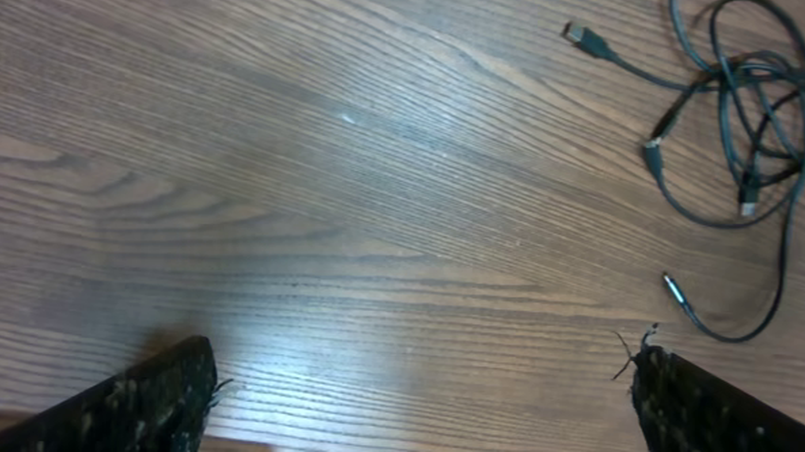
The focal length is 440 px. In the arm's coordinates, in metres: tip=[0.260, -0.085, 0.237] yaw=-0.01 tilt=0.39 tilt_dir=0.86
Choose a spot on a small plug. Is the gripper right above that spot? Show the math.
Small plug: at (578, 35)
Spot straight below the gripper: (344, 201)
Offset right in the picture ≈ 0.183 m
Offset up in the picture ≈ 0.130 m
Picture right, in the arm's axes = (cos(yaw), sin(yaw)) = (cos(-0.01), sin(-0.01)) = (1.000, -0.010)
Picture up, in the arm's axes = (-sin(yaw), cos(yaw)) = (0.010, 1.000)
Move = offset right · picture right + offset up · picture up = 0.183 · (1.000, -0.010) + 0.130 · (0.010, 1.000) = (0.184, 0.128) m
Target = tip + move = (0.260, -0.085) + (0.184, 0.128) = (0.444, 0.043) m
Length of the move = √(0.184² + 0.128²) = 0.224 m
Lined up (within 0.02 m)? 0.224 ≥ 0.02, so no
